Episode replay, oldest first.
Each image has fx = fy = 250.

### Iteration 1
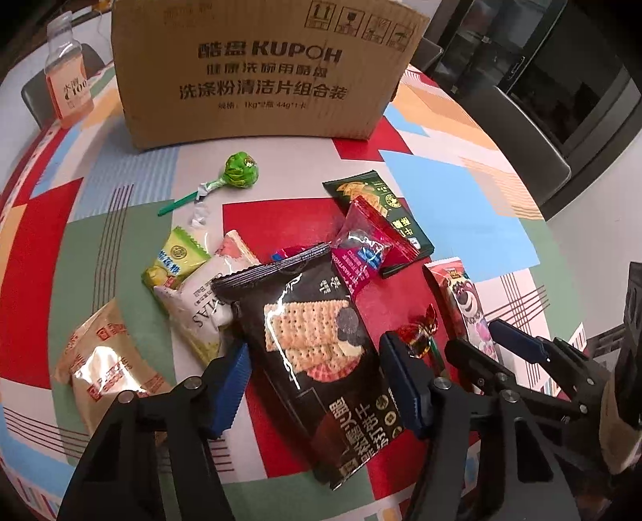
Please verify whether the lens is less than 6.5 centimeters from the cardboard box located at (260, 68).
Nope
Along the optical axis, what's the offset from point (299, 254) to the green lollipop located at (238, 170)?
2.6 centimeters
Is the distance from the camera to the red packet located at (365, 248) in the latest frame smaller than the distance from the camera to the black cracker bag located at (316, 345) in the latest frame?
Nope
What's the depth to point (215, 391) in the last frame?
7.2 centimeters

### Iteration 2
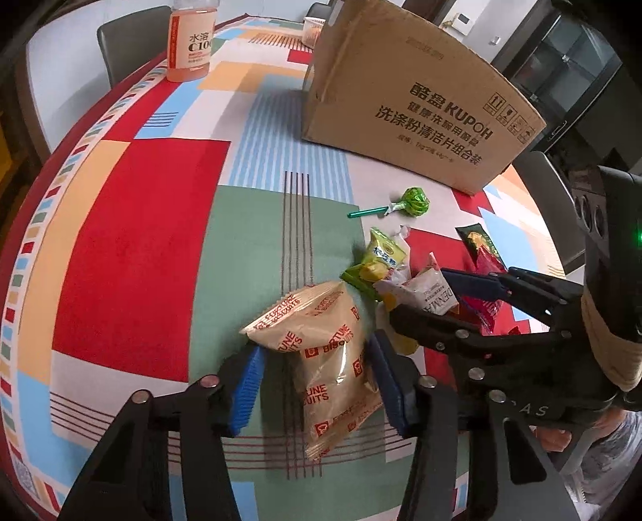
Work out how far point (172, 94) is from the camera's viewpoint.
19.7 centimeters

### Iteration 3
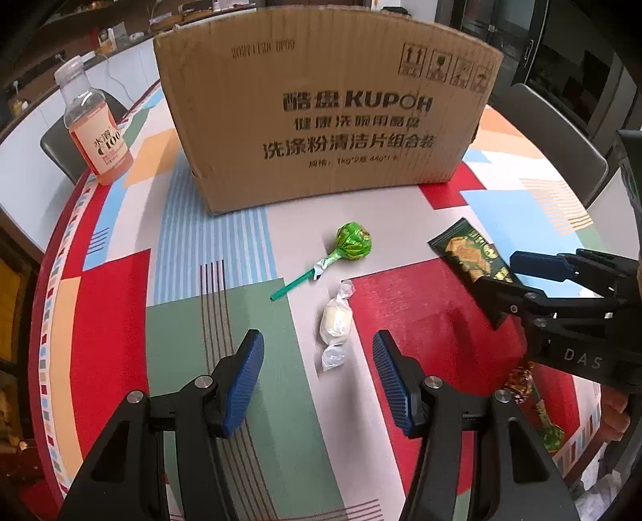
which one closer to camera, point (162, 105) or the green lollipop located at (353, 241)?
The green lollipop located at (353, 241)

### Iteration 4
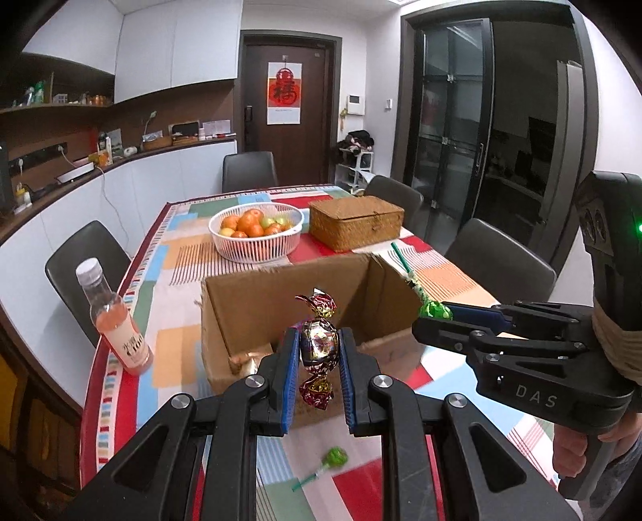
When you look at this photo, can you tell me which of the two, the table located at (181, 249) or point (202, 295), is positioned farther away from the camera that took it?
The table located at (181, 249)
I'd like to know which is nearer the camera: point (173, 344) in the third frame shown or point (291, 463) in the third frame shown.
Point (291, 463) in the third frame shown
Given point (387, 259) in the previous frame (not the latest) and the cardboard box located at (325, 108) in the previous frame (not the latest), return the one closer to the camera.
The cardboard box located at (325, 108) in the previous frame (not the latest)

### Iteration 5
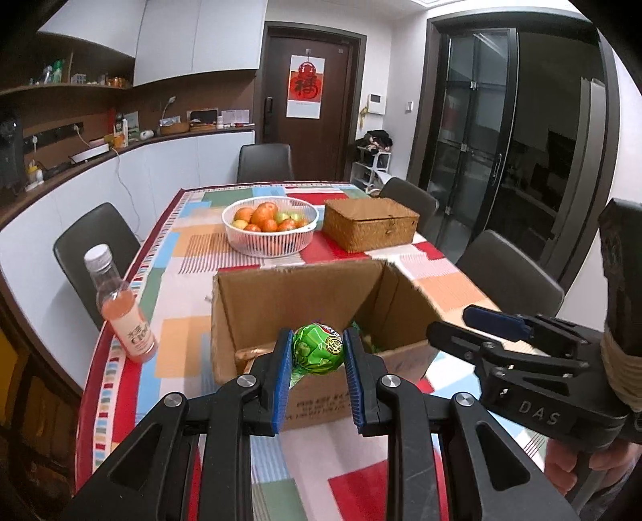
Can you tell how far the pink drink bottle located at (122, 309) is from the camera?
26.1 centimeters
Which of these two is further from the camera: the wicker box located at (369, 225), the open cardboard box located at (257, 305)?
The wicker box
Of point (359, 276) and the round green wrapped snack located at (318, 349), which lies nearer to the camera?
The round green wrapped snack located at (318, 349)
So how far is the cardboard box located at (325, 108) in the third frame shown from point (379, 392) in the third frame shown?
17.7 centimeters
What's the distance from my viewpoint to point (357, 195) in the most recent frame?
108.3 centimeters
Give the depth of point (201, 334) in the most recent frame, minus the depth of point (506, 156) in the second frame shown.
18.8 centimeters
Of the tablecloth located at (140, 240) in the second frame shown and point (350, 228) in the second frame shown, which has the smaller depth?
The tablecloth located at (140, 240) in the second frame shown
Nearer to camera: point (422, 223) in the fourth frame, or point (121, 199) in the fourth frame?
Point (121, 199) in the fourth frame
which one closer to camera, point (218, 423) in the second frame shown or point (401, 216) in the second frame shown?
Point (218, 423) in the second frame shown
